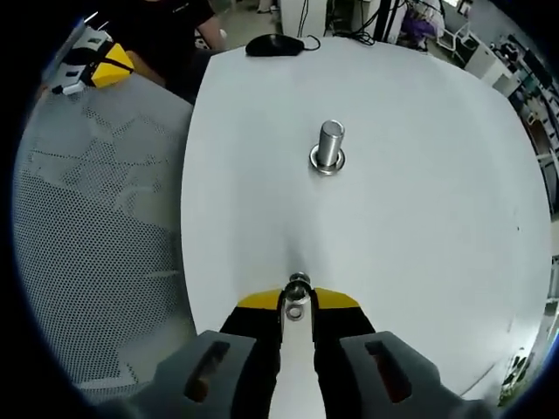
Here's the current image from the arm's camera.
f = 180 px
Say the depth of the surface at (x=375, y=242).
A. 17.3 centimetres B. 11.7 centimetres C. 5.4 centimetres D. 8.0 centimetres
A
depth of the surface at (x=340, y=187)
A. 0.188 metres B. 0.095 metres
A
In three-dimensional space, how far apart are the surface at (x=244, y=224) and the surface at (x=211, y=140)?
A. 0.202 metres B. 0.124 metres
B
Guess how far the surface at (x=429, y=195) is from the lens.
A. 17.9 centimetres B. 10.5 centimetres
A
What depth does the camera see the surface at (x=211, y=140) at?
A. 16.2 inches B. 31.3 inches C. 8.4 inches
C
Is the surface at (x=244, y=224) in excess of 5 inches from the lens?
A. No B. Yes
B
